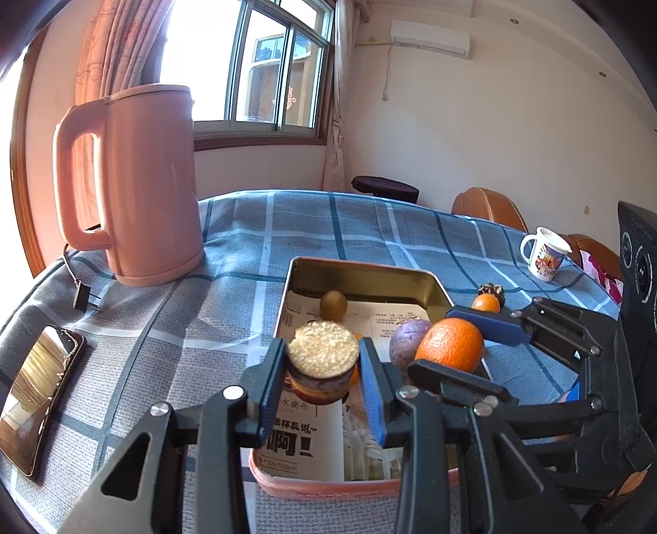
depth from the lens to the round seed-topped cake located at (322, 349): 11 cm
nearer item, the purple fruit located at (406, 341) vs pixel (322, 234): The purple fruit located at (406, 341)
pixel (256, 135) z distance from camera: 131 cm
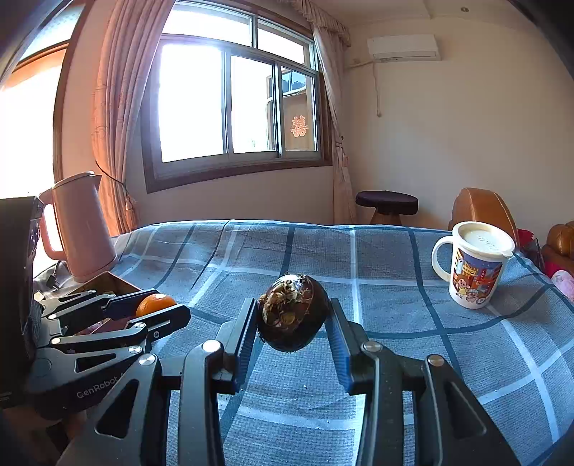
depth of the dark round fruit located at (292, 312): 10 cm
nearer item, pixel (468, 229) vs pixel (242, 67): Pixel (468, 229)
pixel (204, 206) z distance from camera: 131 cm
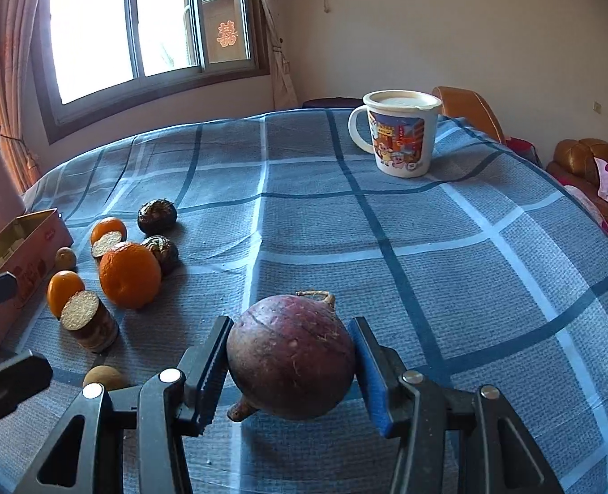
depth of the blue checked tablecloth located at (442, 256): 20 cm
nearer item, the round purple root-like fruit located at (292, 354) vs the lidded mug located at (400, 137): The round purple root-like fruit
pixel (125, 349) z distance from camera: 14 cm
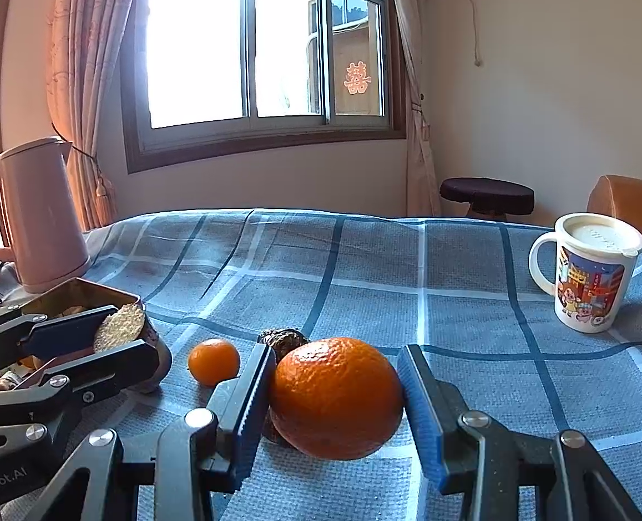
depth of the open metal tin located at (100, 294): 31 cm
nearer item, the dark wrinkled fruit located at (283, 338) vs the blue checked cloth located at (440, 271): The dark wrinkled fruit
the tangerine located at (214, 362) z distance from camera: 23 cm
